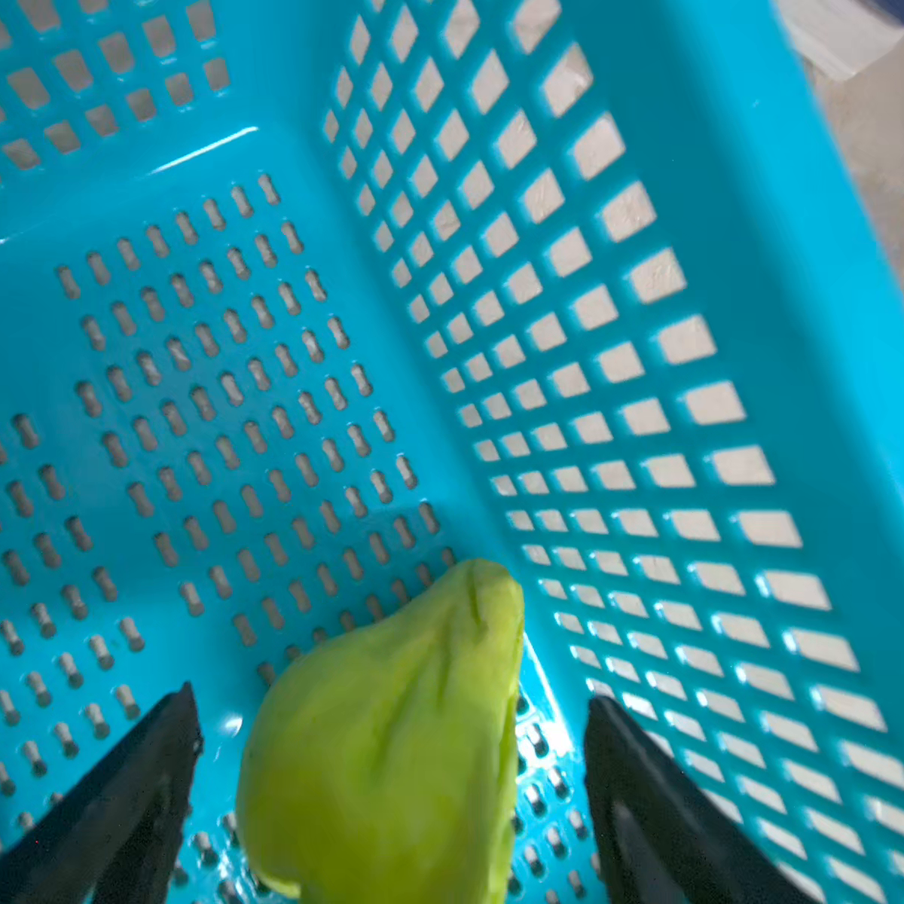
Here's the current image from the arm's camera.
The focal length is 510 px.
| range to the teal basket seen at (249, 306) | 15.2 cm. |
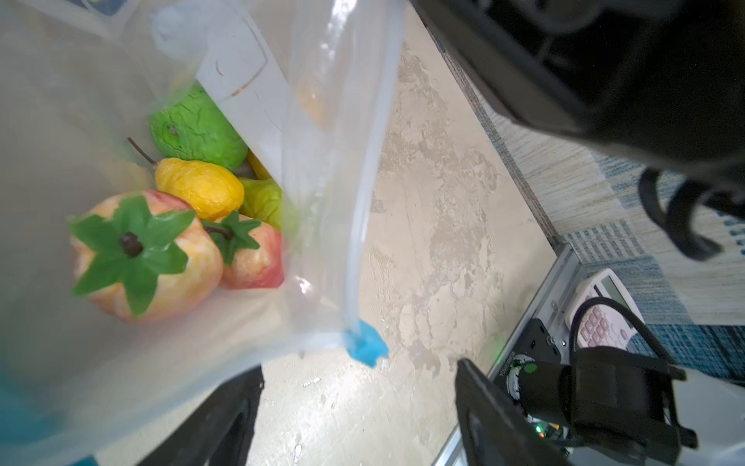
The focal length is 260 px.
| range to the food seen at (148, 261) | 12.5 cm. |
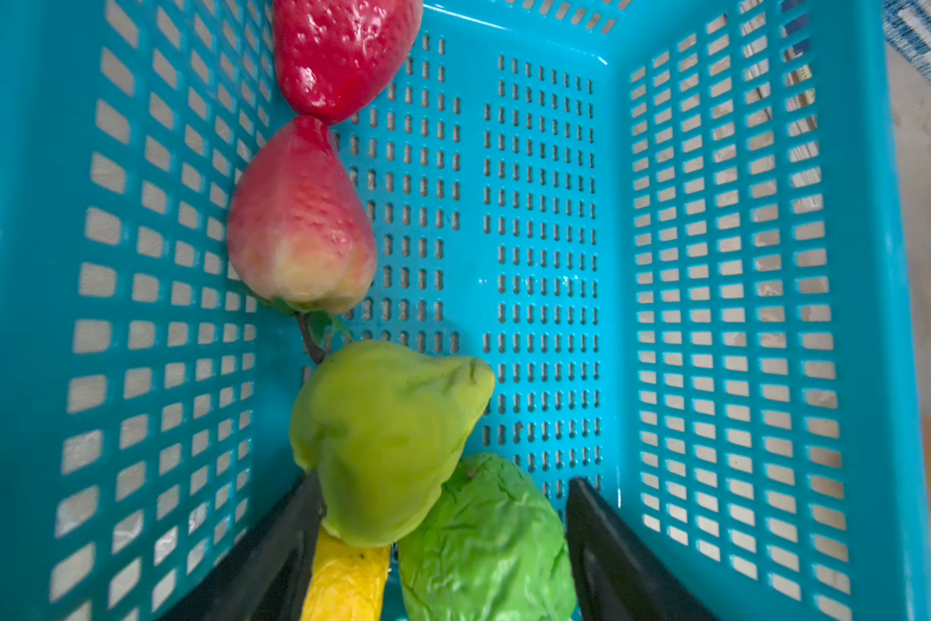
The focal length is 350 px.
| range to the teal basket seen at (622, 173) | 21.6 cm. |
